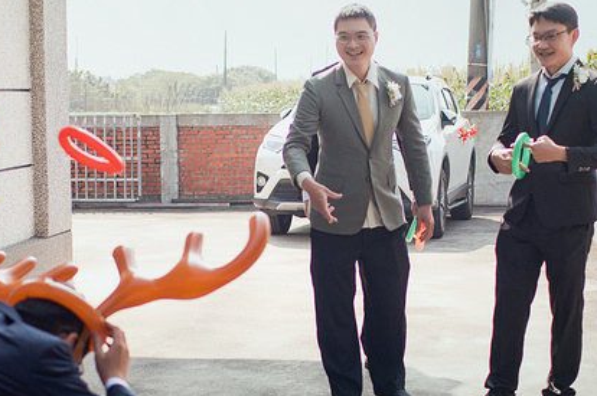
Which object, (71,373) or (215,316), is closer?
(71,373)

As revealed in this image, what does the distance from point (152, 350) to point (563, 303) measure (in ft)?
10.4

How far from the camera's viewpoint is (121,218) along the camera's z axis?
17.2m

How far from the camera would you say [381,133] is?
6.49 meters

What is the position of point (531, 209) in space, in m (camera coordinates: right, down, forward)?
(1.16, 0.06, 6.08)

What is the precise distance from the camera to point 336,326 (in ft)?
21.3

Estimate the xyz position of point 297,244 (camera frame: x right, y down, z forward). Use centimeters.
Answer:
(-1, 54, 1390)

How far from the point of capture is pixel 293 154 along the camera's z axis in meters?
6.39

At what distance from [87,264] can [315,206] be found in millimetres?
6519

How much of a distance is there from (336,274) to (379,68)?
1161mm

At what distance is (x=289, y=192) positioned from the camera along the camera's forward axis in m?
14.2

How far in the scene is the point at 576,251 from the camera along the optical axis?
238 inches

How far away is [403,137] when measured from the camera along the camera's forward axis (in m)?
6.68

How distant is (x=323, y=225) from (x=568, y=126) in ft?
4.48

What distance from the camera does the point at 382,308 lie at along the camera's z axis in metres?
6.56

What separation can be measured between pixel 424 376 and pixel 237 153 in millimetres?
11858

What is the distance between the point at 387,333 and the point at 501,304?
27.2 inches

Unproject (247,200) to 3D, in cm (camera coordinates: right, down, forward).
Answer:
(-81, 5, 1890)

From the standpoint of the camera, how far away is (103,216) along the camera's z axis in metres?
17.4
